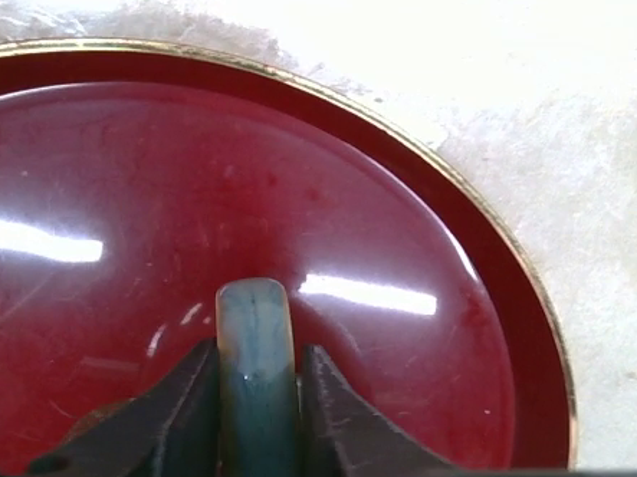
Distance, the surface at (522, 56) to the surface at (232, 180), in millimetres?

Around 98 millimetres.

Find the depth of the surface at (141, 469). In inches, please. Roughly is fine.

Around 3 inches.

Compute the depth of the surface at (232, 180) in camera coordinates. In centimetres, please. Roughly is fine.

Around 17 centimetres.

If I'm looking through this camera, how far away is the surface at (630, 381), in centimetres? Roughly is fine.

Around 22 centimetres.

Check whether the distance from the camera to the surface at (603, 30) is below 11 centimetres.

No.

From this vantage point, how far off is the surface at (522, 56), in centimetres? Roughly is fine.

Around 18 centimetres.

